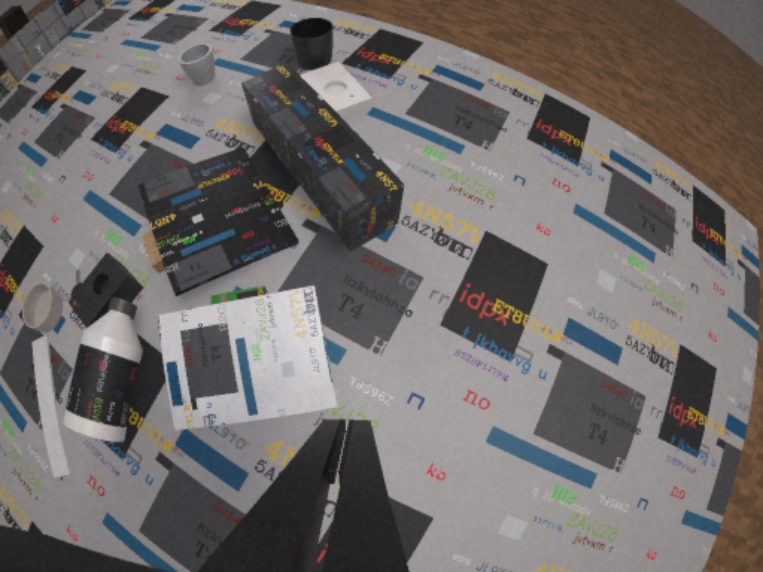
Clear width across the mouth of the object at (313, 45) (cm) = 5.9
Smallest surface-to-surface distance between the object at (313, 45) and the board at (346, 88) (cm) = 1.3
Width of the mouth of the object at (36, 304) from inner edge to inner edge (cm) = 5.4
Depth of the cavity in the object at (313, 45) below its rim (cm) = 5.4
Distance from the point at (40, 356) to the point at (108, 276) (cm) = 15.3
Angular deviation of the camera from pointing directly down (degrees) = 21
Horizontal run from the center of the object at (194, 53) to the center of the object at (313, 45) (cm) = 17.5
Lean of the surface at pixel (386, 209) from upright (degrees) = 0
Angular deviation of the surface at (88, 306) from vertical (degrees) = 89
